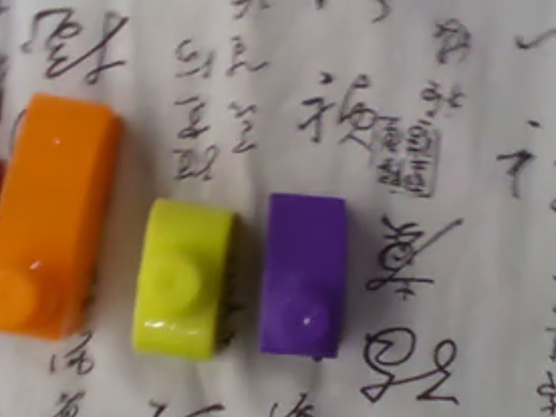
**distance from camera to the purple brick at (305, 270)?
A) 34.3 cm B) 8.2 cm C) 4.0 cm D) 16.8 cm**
A)

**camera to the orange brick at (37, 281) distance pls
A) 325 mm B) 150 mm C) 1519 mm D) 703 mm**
A)

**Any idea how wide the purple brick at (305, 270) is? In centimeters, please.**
3.0 cm.

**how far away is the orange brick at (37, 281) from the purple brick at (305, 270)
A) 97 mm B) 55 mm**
A)

